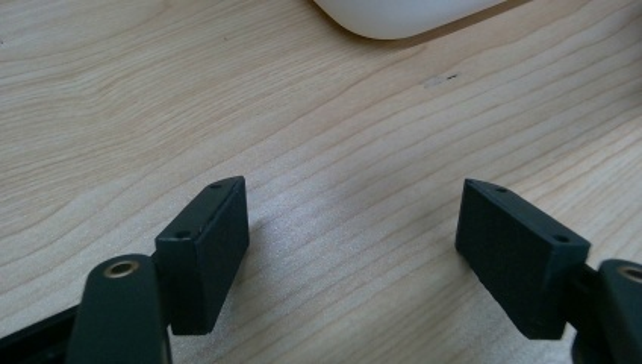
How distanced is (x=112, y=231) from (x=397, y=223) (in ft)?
0.31

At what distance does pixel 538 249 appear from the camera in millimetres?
65

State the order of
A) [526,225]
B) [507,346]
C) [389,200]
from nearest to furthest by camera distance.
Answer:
[526,225]
[507,346]
[389,200]

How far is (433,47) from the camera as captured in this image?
0.502ft

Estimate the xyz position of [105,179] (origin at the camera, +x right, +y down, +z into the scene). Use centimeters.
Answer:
(-7.8, -0.1, 11.9)

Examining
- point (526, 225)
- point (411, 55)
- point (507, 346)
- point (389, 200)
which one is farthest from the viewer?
point (411, 55)

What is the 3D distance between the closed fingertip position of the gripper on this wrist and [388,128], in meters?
0.04

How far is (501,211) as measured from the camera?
2.94 inches

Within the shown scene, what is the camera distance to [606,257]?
105 mm

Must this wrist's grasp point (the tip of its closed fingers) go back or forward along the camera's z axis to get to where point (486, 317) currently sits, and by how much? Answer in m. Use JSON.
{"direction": "back", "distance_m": 0.017}

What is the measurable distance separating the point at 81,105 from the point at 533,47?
0.666ft

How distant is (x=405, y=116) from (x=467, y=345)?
84mm

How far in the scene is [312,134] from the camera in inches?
5.06

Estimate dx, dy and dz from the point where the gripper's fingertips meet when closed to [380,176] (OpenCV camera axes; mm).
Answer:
(12, -9, 6)

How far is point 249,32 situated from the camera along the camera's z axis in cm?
15.6

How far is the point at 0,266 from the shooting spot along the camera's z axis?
0.10 metres

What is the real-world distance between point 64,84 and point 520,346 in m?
0.20

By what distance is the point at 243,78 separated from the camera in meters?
0.14

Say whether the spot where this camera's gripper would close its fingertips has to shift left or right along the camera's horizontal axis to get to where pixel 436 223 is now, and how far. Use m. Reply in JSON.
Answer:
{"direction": "right", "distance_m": 0.030}

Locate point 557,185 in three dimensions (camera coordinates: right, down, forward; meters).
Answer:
(0.086, 0.001, 0.118)

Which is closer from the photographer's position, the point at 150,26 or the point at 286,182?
the point at 286,182

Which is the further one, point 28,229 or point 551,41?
point 551,41

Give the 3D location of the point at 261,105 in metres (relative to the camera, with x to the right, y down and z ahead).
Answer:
(-0.025, -0.032, 0.135)

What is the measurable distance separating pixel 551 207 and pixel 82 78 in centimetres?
19.4

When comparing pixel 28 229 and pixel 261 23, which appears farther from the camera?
pixel 261 23

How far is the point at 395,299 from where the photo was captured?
9.9 centimetres

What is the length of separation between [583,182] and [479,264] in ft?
0.22
